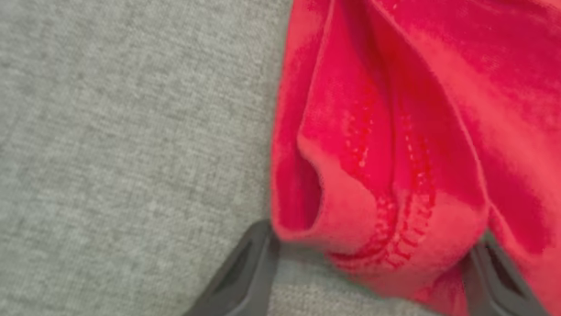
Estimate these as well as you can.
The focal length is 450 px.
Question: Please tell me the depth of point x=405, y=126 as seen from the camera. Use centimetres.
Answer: around 10.9 cm

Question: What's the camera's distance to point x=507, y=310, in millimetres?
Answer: around 70 mm

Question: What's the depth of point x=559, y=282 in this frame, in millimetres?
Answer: around 99 mm

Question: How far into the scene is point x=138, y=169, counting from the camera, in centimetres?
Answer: around 9.6 cm

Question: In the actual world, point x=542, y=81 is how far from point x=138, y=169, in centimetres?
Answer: around 11.5 cm

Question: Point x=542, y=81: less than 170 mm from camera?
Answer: yep

